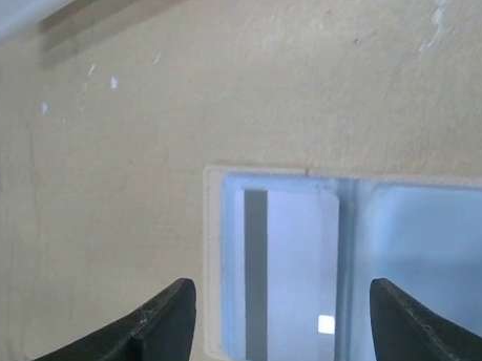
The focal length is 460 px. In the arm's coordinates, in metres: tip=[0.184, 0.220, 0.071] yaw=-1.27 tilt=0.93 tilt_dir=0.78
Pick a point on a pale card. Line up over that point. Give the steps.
Pale card: pixel (296, 255)
Spot straight below the gripper: (352, 264)
Error right in the picture ≈ -0.027 m
Error up in the picture ≈ 0.002 m
Picture right, in the arm's axes = (cos(yaw), sin(yaw)) = (cos(-1.27), sin(-1.27)) = (0.296, -0.955)
Picture up, in the arm's axes = (-sin(yaw), cos(yaw)) = (0.955, 0.296)
Move = error right × picture right + error up × picture up = -0.027 × (0.296, -0.955) + 0.002 × (0.955, 0.296) = (-0.006, 0.026) m
Target = tip + move = (0.184, 0.220) + (-0.006, 0.026) = (0.178, 0.246) m
Distance to move = √((-0.006)² + 0.026²) = 0.027 m
Lined up before the move (within 0.02 m)? 0.027 ≥ 0.02, so no
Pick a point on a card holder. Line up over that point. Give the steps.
Card holder: pixel (447, 246)
Spot straight below the gripper: (352, 264)
Error right in the picture ≈ 0.040 m
Error up in the picture ≈ 0.010 m
Picture right, in the arm's axes = (cos(yaw), sin(yaw)) = (cos(-1.27), sin(-1.27)) = (0.296, -0.955)
Picture up, in the arm's axes = (-sin(yaw), cos(yaw)) = (0.955, 0.296)
Move = error right × picture right + error up × picture up = 0.040 × (0.296, -0.955) + 0.010 × (0.955, 0.296) = (0.021, -0.035) m
Target = tip + move = (0.184, 0.220) + (0.021, -0.035) = (0.205, 0.185) m
Distance to move = √(0.021² + (-0.035)²) = 0.041 m
Lined up before the move (within 0.02 m)? 0.041 ≥ 0.02, so no
